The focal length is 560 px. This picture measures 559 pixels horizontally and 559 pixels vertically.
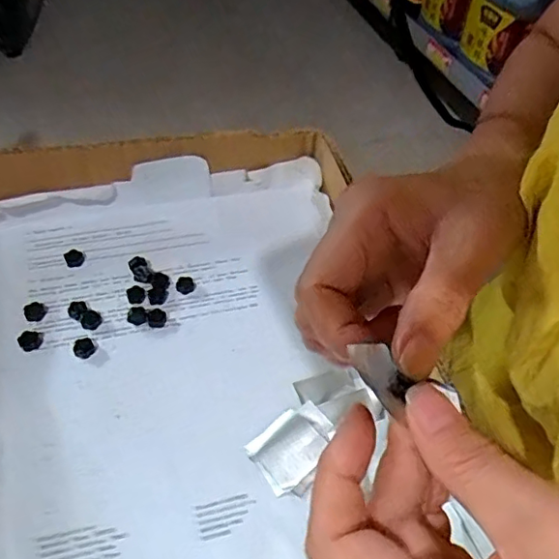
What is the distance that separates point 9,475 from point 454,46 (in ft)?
3.549

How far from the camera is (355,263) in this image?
208mm

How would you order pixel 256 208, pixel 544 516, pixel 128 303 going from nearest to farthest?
pixel 544 516 → pixel 128 303 → pixel 256 208

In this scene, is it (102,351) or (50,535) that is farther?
(102,351)

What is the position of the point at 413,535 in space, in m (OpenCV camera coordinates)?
(0.039, 0.075, 0.163)

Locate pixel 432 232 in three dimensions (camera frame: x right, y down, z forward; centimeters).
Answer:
(5.7, -1.7, 20.8)

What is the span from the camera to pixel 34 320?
13.15 inches

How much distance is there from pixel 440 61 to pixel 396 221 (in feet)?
3.470

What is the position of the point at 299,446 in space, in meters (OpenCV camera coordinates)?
(0.011, 0.091, 0.305)

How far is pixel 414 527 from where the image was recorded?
165mm

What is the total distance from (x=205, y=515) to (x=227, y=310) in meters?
0.124

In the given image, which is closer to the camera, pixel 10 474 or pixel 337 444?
pixel 337 444

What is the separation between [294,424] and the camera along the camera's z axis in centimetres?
31.4

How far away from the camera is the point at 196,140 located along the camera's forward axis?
0.379 meters

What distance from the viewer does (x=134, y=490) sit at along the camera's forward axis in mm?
282

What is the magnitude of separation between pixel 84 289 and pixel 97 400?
0.079 m

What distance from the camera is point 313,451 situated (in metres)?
0.303

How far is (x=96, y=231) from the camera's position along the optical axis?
384mm

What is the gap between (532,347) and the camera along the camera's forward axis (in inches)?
8.58

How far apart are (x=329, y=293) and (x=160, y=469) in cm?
15.2

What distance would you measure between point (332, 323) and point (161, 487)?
146 mm

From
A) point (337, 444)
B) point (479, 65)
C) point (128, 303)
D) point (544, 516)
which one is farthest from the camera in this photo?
point (479, 65)

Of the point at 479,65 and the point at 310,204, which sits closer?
the point at 310,204
